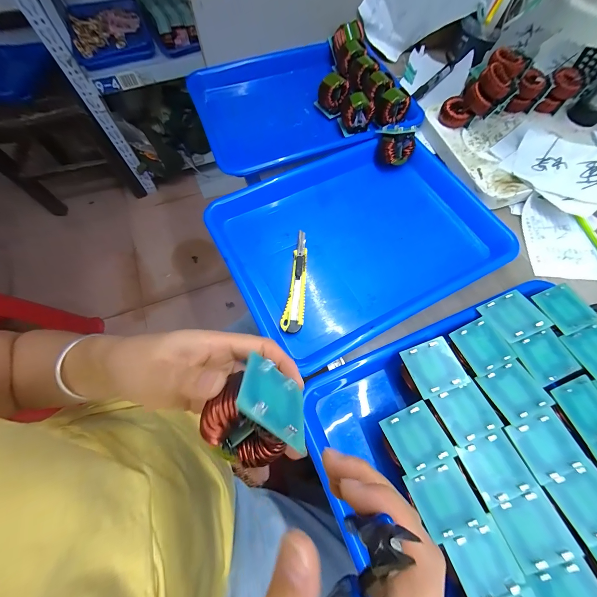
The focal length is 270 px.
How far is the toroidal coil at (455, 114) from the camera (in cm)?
40.6
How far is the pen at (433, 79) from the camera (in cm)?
48.4
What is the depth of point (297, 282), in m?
0.33
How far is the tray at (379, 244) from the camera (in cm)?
35.8
